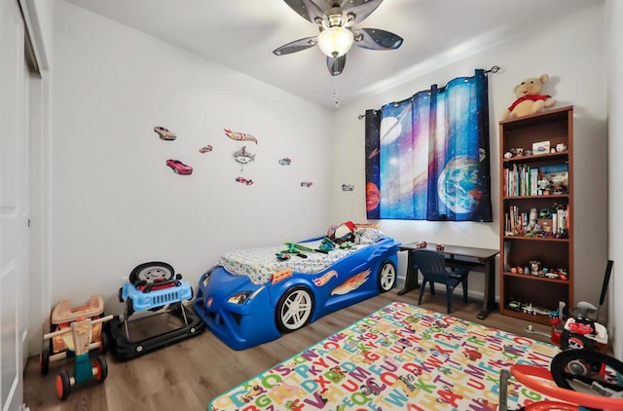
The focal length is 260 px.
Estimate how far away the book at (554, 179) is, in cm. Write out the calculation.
Edge pixels: (554, 164), (554, 194)
Physical span ≈ 28.2 cm
Span in pixels = 194 − 164 = 30 px
Distance from the camera = focal length × physical span ÷ span in pixels = 260 × 28.2 ÷ 30 = 244.4 cm
